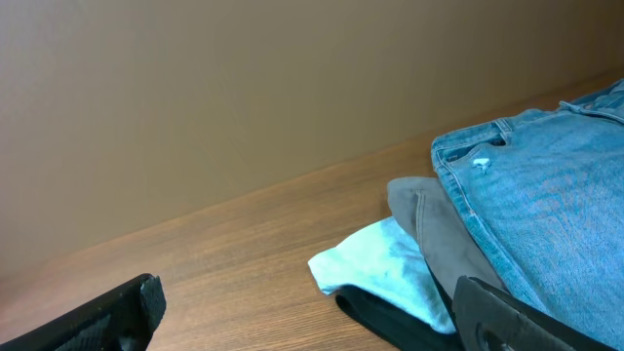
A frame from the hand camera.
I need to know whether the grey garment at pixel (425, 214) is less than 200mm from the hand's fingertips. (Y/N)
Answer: N
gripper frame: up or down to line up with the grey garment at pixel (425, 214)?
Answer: Down
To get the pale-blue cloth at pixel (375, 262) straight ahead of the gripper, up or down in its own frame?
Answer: Down
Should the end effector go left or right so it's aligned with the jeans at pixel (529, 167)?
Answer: Right
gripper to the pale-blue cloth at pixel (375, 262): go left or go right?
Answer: Right
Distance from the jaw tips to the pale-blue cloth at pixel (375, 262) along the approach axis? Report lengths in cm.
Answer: Approximately 20.4cm
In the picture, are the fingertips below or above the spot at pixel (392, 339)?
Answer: Above
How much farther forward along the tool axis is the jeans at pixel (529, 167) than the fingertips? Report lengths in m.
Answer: Approximately 0.234m
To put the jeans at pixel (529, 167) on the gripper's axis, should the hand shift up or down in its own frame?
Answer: Down
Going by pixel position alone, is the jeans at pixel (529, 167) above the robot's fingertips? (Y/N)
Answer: Y
